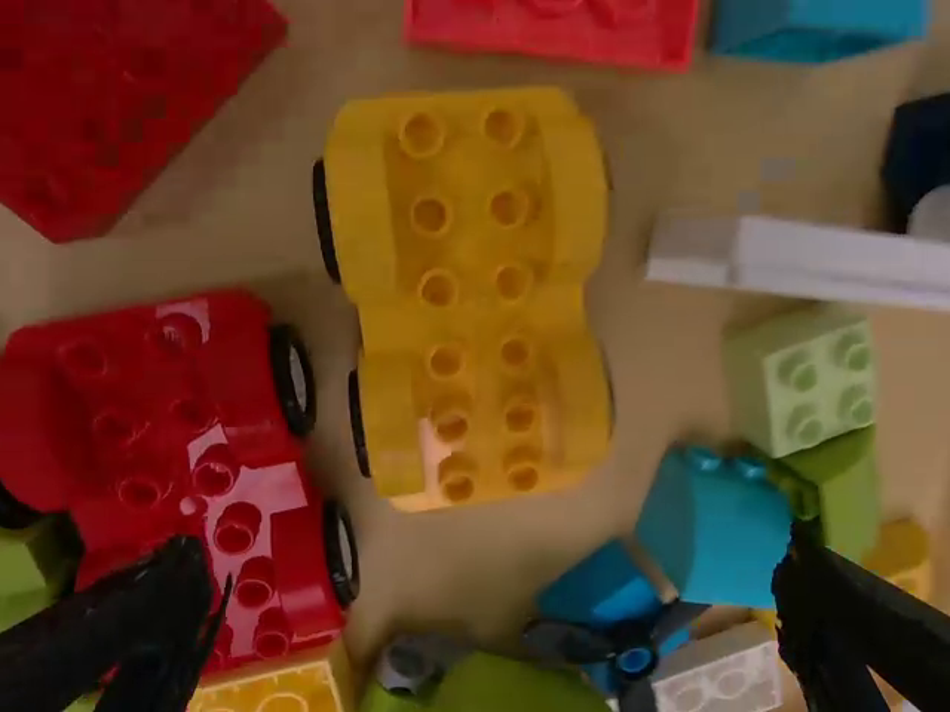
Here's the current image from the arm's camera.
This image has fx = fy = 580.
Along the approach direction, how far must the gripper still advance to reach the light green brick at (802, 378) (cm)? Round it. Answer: 7 centimetres from the fingertips.
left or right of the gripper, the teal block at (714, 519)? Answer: Right!
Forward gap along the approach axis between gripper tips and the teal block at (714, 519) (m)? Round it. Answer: Close to 0.06 metres.
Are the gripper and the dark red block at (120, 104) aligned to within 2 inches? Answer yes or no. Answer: No
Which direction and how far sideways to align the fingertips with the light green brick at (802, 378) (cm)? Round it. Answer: Just about 8 centimetres to the right.
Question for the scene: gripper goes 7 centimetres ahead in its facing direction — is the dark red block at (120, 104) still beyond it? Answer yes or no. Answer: No
